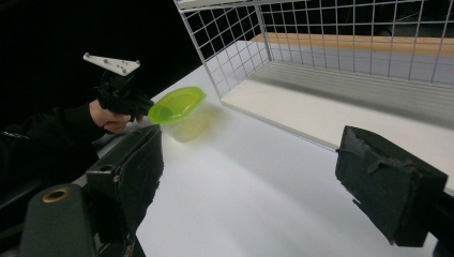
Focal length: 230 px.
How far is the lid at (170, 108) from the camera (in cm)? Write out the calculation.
Real span ≈ 10.0 cm
Edges: (154, 122), (198, 87)
Apparent span = √((198 − 154)² + (122 − 87)²) = 56 px
Depth = focal length × real span ÷ apparent span = 230 × 10.0 ÷ 56 = 41.1 cm
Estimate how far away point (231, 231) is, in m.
0.27
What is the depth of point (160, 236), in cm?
29.3
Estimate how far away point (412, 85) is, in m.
0.32
